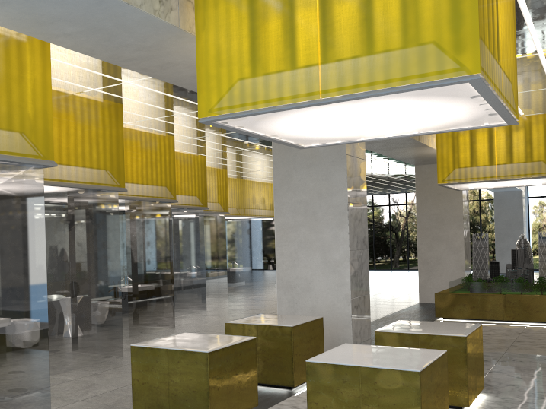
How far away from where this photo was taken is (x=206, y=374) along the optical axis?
8.72 meters

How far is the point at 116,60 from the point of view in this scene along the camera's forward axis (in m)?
9.52

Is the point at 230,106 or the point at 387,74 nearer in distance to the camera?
the point at 387,74

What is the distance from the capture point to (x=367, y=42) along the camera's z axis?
24.4ft

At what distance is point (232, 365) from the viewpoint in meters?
9.36

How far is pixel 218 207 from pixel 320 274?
49.7 ft

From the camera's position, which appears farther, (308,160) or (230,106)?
(308,160)

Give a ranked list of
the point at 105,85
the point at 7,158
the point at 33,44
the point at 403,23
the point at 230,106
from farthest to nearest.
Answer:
the point at 105,85 > the point at 33,44 > the point at 7,158 > the point at 230,106 > the point at 403,23

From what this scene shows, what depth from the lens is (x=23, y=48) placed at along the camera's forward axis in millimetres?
9061

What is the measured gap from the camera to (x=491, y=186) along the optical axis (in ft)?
77.4

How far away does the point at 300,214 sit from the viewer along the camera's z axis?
14.8m

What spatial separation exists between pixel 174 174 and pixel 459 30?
13.7m

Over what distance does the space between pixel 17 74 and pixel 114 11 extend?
90.5 inches

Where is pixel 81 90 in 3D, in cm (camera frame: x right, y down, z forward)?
(-394, -243, 1326)

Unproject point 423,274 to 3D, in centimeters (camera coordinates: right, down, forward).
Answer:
(559, 276, 2752)

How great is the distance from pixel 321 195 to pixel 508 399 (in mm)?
5272

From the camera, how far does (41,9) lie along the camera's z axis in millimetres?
7192

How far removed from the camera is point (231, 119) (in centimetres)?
832

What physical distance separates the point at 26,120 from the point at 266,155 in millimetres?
17379

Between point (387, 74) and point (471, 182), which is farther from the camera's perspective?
point (471, 182)

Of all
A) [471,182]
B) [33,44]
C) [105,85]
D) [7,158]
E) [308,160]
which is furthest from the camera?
[471,182]

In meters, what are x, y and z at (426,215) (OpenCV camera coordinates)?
(5.67, 0.48, 27.58)

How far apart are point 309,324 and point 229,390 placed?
325 cm
